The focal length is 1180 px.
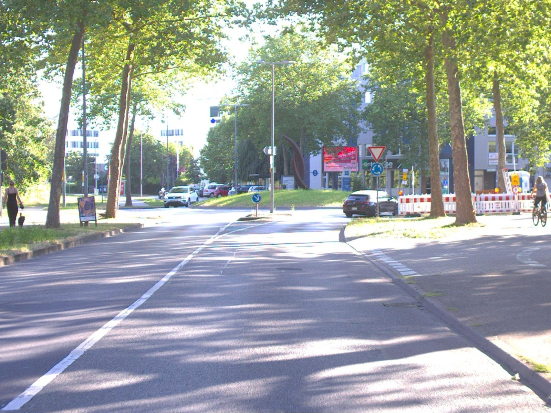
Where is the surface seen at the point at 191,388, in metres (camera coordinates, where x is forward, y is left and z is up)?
(8.90, 0.63, -1.36)

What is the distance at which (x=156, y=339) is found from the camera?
1149 centimetres

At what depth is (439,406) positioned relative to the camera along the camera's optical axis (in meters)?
8.22

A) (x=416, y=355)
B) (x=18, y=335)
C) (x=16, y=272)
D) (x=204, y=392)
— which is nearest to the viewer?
(x=204, y=392)

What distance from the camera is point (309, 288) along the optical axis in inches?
705

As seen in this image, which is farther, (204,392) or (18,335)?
(18,335)

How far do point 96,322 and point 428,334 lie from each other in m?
3.56

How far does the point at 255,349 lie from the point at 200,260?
41.9 ft

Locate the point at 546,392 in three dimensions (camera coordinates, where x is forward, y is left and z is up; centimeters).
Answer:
(912, -210, -143)

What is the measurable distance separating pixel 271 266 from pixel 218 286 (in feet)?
13.5

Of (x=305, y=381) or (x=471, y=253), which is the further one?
(x=471, y=253)

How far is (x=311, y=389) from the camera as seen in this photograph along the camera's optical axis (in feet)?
28.8

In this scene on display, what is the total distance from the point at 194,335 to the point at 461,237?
20.9 m

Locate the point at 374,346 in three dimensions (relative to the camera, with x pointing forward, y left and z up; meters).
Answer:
(11.45, -0.96, -1.35)

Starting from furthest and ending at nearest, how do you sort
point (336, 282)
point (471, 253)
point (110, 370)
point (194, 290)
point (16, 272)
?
point (471, 253), point (16, 272), point (336, 282), point (194, 290), point (110, 370)

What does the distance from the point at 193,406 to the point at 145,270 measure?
12787 mm

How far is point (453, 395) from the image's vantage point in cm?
867

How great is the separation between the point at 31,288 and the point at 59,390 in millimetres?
9387

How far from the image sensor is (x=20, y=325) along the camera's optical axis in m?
12.8

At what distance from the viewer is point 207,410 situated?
800 centimetres

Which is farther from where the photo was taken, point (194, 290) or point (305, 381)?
point (194, 290)

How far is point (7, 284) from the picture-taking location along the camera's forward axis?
729 inches

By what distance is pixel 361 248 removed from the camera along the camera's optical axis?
94.2ft
